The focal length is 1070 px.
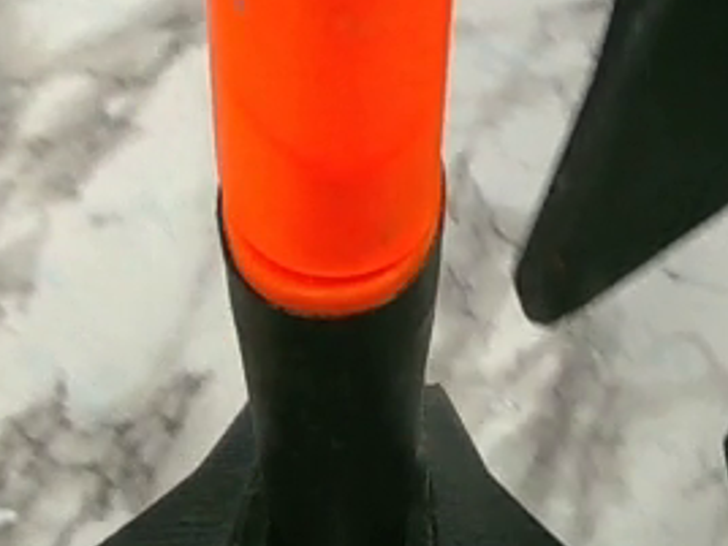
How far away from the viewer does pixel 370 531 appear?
0.101 metres

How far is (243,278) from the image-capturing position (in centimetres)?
7.9

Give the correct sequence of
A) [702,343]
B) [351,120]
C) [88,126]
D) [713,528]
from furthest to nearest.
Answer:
[88,126] > [702,343] > [713,528] > [351,120]

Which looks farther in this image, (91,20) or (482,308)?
(91,20)

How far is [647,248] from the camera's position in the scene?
18.2 cm

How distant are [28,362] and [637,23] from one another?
316 millimetres

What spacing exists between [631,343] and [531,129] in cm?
11.3

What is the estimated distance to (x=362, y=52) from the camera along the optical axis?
2.44 inches

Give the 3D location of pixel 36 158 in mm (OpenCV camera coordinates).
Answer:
(-140, -49, 463)

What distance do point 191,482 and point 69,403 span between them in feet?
1.054

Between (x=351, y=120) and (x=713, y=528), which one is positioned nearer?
(x=351, y=120)

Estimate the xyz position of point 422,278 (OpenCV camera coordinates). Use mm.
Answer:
(4, 0, 79)

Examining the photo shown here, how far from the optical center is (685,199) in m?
0.181

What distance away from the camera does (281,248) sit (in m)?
0.073

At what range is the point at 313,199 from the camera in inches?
2.73

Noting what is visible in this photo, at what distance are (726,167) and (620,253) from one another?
0.082ft

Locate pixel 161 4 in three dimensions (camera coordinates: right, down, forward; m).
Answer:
(-0.096, -0.127, 0.509)

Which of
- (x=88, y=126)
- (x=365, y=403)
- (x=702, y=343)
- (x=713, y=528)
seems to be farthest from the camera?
(x=88, y=126)

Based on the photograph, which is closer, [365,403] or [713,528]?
[365,403]

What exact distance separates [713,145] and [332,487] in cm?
11.2

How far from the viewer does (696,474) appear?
41.4cm

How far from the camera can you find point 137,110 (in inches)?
18.84

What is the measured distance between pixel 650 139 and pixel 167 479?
0.276 metres
